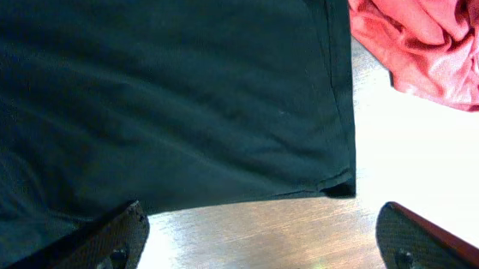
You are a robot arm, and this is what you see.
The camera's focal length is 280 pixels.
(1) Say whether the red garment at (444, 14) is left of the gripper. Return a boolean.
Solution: false
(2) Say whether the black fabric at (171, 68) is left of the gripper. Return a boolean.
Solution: true
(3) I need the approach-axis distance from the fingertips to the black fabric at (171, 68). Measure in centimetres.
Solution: about 20.3 centimeters
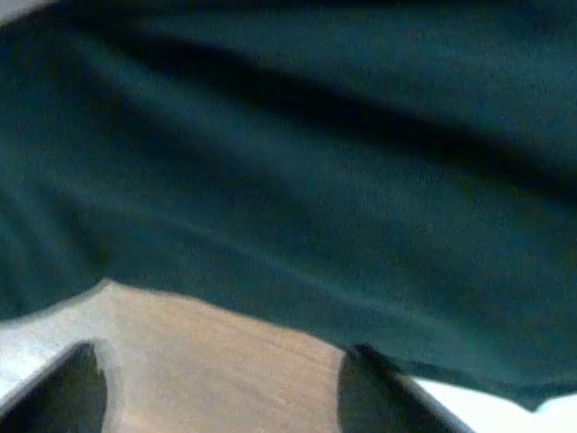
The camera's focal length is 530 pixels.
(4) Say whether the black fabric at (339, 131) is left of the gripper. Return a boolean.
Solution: false
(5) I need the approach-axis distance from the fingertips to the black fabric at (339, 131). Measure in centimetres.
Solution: about 12.6 centimeters
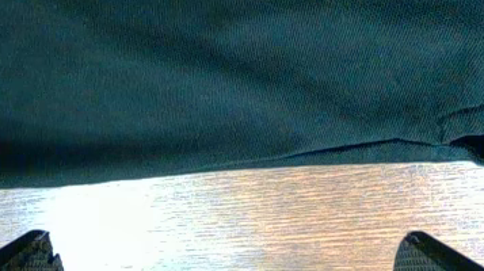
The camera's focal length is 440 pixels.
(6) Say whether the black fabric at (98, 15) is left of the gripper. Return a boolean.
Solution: true
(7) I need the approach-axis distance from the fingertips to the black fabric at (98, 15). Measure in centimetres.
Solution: about 9.8 centimeters
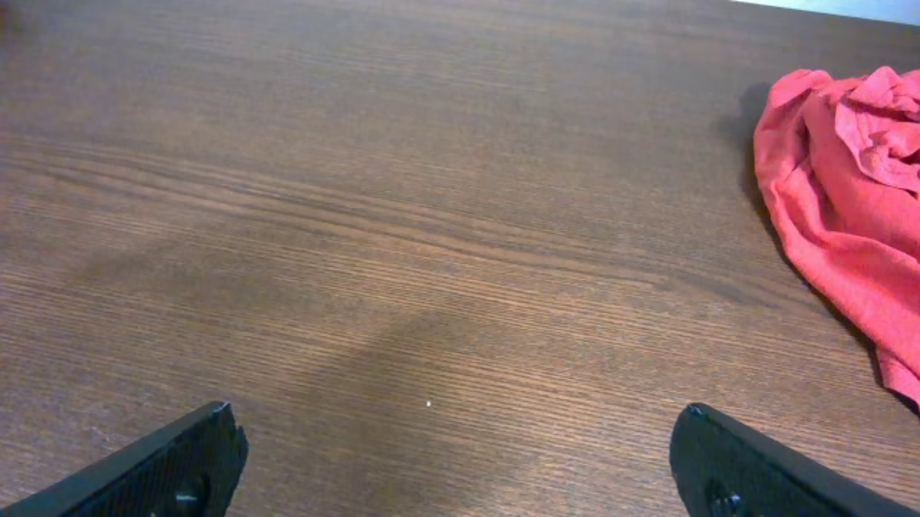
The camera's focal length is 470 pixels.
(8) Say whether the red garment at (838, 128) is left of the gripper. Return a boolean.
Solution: false
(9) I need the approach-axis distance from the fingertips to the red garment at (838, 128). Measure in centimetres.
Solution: about 20.6 centimeters
